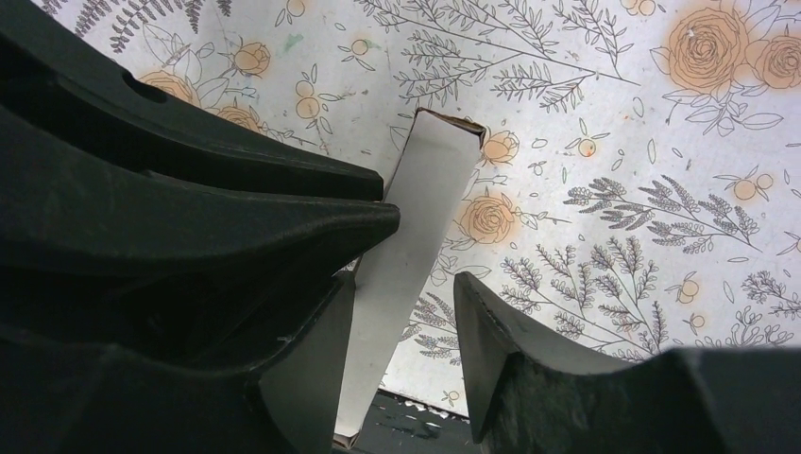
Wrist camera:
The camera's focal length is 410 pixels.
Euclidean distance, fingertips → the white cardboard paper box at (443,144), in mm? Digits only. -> 51
